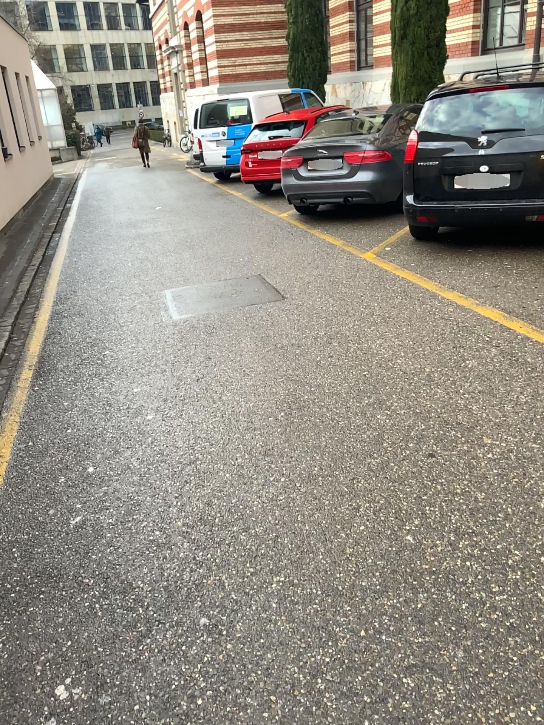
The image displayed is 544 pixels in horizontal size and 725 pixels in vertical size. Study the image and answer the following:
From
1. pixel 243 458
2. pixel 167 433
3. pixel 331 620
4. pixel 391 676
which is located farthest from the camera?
pixel 167 433

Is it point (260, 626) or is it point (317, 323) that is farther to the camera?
point (317, 323)

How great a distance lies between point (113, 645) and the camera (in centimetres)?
194

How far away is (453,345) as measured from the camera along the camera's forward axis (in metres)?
3.88

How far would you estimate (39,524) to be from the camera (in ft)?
8.54

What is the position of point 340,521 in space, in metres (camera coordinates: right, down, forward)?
(0.27, 0.66, 2.39)

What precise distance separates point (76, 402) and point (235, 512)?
162 centimetres

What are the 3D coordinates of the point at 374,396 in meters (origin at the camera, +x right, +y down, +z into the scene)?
(0.58, 0.23, 3.37)

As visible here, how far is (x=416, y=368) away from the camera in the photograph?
12.0 ft

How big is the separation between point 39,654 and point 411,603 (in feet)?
3.98

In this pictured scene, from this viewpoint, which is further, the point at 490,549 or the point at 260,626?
the point at 490,549

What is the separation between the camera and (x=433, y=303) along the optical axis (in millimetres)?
4637

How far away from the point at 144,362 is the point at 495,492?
8.29ft

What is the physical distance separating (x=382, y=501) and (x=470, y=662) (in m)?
0.80

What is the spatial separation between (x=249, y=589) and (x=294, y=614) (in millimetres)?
204

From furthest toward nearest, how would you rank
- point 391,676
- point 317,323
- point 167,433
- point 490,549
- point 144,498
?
point 317,323
point 167,433
point 144,498
point 490,549
point 391,676

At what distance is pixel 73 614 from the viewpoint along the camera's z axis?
209 centimetres

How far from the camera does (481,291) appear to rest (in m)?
4.78

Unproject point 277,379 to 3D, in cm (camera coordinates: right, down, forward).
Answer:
(4, 15, 369)

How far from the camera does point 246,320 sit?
4.75 metres

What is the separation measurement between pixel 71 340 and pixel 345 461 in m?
2.76

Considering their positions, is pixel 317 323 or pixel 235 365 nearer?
pixel 235 365

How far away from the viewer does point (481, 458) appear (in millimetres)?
2691
